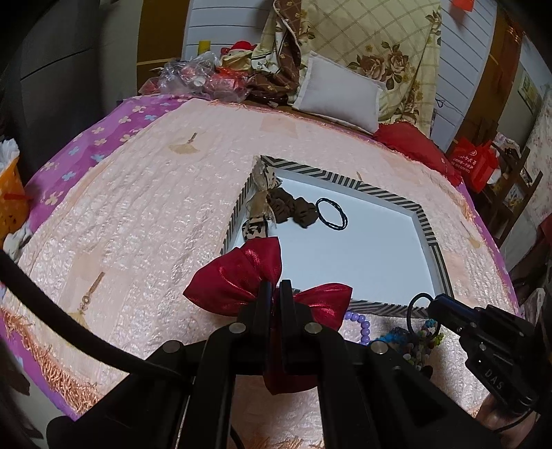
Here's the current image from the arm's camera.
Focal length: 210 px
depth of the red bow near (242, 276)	12.7 centimeters.
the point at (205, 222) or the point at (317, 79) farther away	The point at (317, 79).
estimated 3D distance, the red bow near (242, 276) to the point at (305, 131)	53.6 centimeters.
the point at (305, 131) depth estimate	55.0 centimeters.
